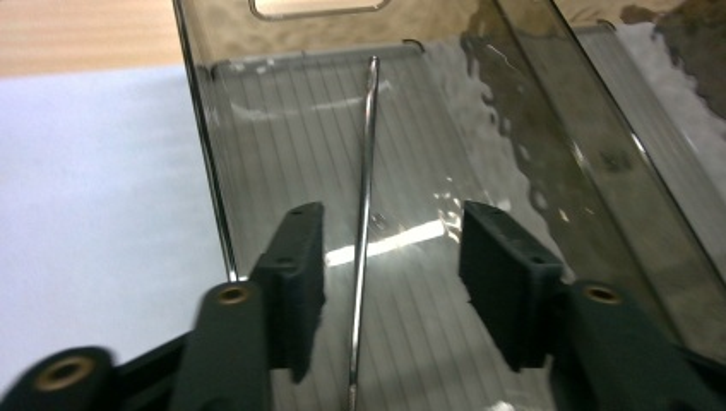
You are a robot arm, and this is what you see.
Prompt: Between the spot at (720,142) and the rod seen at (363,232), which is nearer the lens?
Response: The rod seen at (363,232).

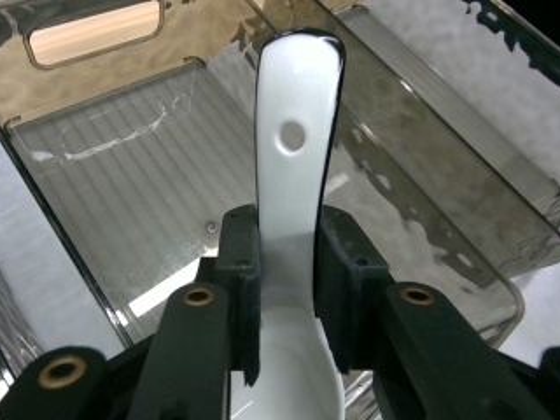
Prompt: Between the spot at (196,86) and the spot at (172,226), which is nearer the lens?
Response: The spot at (172,226).

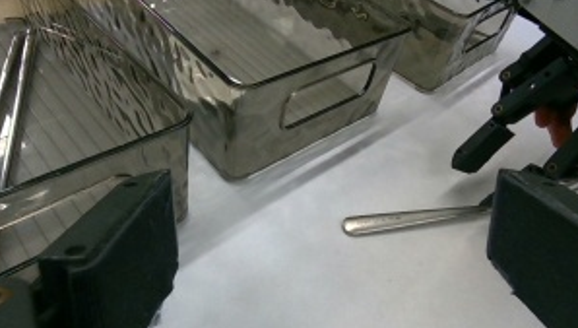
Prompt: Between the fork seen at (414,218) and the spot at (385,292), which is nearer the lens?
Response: The spot at (385,292).

